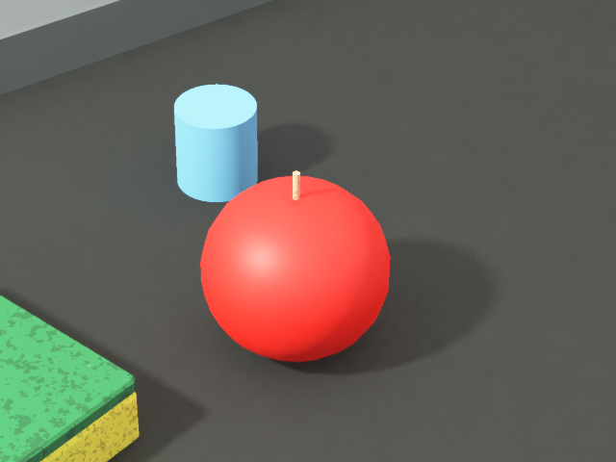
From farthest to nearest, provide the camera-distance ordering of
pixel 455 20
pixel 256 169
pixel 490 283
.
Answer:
pixel 455 20, pixel 256 169, pixel 490 283

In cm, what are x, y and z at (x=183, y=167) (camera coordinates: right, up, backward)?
(-5.0, 2.5, -64.4)

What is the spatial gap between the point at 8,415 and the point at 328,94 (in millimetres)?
258

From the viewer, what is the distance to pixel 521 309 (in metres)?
0.594

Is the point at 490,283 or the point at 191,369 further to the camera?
the point at 490,283

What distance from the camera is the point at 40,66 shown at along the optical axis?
2.345 ft

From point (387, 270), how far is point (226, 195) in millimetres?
113

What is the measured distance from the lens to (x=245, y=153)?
639 mm

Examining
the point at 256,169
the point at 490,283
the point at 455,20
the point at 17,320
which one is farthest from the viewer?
the point at 455,20

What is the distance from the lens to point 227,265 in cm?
53.9

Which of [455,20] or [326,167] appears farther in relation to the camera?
[455,20]

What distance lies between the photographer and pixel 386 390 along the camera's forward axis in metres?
0.558

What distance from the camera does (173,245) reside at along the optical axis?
24.52 inches

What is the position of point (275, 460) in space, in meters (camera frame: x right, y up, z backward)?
(-0.011, -0.075, -0.530)

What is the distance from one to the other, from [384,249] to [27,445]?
13.9 centimetres

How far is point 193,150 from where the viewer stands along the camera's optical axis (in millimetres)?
634

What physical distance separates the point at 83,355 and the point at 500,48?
298 mm

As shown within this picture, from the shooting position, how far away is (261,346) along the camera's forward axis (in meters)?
0.547

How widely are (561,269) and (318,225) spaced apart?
4.80 inches

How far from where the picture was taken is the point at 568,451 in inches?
21.06

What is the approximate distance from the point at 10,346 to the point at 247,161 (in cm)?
14.7

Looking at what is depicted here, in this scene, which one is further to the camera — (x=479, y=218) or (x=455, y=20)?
(x=455, y=20)

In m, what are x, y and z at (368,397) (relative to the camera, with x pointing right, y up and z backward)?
(0.021, -0.057, -0.555)
